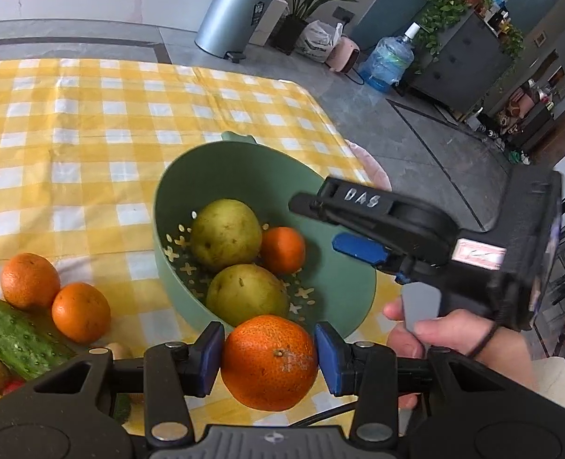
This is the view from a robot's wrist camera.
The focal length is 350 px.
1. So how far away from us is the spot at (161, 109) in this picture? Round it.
41 centimeters
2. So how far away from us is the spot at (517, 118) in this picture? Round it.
381 centimeters
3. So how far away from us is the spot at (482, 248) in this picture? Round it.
16 centimeters
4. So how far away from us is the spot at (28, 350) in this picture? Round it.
16 centimeters
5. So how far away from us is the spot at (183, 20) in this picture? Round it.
140 centimeters
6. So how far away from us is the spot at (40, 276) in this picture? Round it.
19 centimeters
